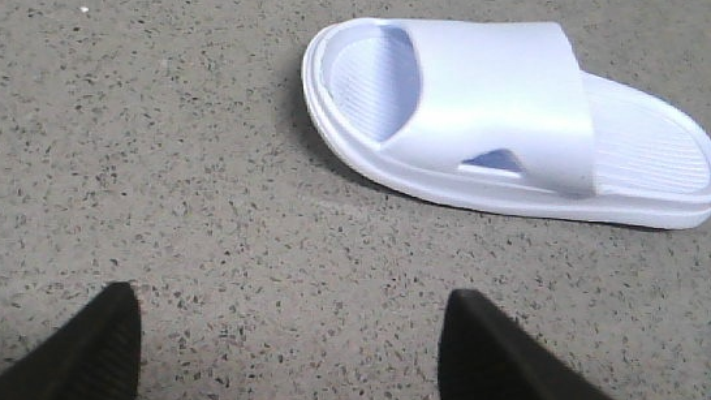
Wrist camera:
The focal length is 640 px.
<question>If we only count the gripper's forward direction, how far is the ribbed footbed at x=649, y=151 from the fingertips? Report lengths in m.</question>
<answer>0.212 meters</answer>
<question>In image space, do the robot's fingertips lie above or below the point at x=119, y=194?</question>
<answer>below</answer>
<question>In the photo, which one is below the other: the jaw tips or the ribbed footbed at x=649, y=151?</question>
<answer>the jaw tips</answer>
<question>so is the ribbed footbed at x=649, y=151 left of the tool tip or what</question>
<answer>no</answer>
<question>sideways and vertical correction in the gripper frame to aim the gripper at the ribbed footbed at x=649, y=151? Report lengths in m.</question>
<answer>right: 0.184 meters; down: 0.047 meters</answer>
